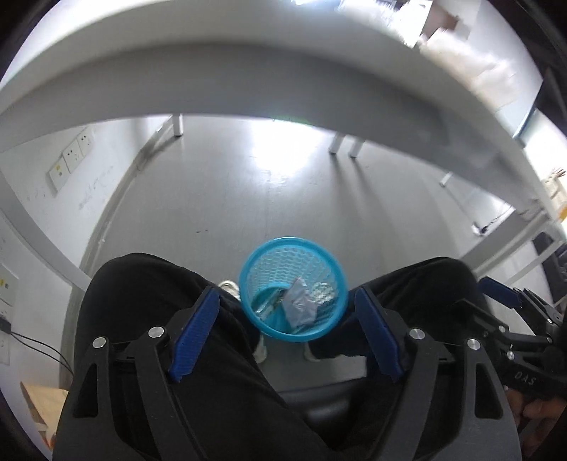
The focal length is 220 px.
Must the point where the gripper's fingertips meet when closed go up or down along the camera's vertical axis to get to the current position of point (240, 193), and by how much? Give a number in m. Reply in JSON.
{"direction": "up", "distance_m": 0.226}

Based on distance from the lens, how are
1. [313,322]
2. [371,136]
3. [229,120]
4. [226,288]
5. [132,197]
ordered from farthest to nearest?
[229,120], [132,197], [226,288], [313,322], [371,136]

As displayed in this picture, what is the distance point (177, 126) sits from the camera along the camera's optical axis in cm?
109.7

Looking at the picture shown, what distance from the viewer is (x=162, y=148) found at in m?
1.058

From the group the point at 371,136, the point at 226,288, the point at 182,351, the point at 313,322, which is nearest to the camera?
the point at 182,351

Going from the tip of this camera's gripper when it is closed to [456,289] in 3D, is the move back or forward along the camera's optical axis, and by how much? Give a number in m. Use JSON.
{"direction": "forward", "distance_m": 0.100}

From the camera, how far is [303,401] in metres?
0.231

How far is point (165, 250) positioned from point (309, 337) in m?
0.617

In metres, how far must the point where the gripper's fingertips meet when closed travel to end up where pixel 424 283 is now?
0.265

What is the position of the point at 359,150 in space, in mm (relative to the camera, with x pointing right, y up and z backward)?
(499, 573, -1351)

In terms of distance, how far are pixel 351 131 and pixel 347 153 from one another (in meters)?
1.438

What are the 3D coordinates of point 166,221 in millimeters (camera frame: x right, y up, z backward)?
(-503, 54, -808)

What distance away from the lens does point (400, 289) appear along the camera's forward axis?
330 millimetres

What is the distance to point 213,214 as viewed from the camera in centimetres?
88.1

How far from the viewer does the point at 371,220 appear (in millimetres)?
1067

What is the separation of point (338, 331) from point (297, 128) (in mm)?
1403

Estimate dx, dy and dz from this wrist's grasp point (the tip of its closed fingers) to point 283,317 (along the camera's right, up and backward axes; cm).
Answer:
(-1.0, -23.8, -54.8)

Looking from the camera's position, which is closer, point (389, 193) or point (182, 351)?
point (182, 351)

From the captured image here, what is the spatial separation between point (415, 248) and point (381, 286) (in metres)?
0.796

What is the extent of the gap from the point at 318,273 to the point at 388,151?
4.973 ft

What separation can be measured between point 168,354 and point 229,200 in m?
0.926

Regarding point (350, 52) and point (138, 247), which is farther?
point (138, 247)

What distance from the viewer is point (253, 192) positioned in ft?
3.286

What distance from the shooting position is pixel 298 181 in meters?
1.115

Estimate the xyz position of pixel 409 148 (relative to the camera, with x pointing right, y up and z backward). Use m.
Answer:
(0.085, 0.060, -0.126)

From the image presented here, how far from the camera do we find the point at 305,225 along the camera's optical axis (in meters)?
0.954
